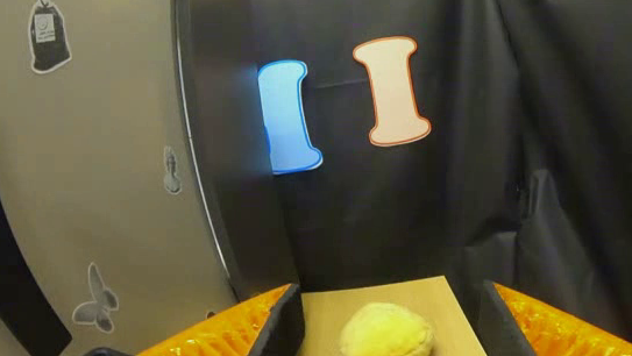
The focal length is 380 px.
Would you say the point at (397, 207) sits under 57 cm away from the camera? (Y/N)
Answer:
N
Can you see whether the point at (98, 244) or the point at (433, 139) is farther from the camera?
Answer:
the point at (433, 139)
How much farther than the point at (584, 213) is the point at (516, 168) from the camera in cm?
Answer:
21.0 cm
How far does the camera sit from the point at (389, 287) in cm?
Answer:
85.7 cm
